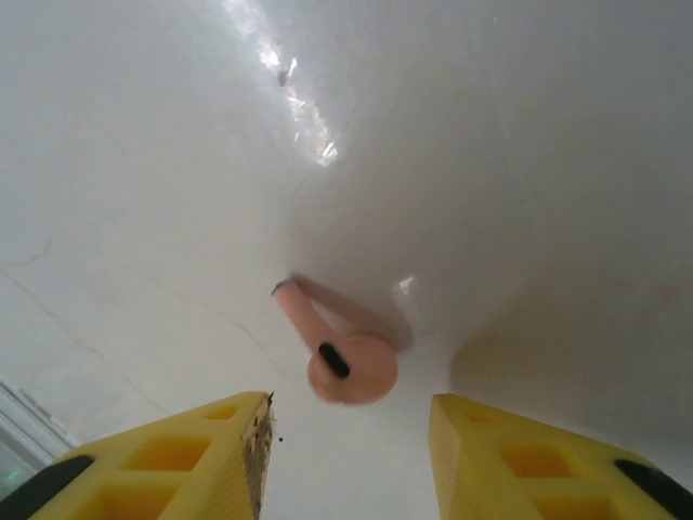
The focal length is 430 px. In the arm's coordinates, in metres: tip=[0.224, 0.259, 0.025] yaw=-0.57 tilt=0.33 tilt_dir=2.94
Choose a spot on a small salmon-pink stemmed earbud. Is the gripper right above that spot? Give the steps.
Small salmon-pink stemmed earbud: pixel (352, 368)
Where the gripper would land: (350, 412)
Error right in the picture ~ 0.000 m
Error up in the picture ~ 0.012 m
Picture right, in the arm's axes = (cos(yaw), sin(yaw)) = (cos(-0.57), sin(-0.57)) = (0.842, -0.540)
Picture up, in the arm's axes = (-sin(yaw), cos(yaw)) = (0.540, 0.842)
Move = error right * picture right + error up * picture up = 0.000 * (0.842, -0.540) + 0.012 * (0.540, 0.842) = (0.006, 0.010) m
New position = tip + move = (0.224, 0.259) + (0.006, 0.010) = (0.230, 0.269) m
Length of the move = sqrt(0.006**2 + 0.010**2) = 0.012 m
Lined up (within 0.02 m)? 0.012 < 0.02, so yes
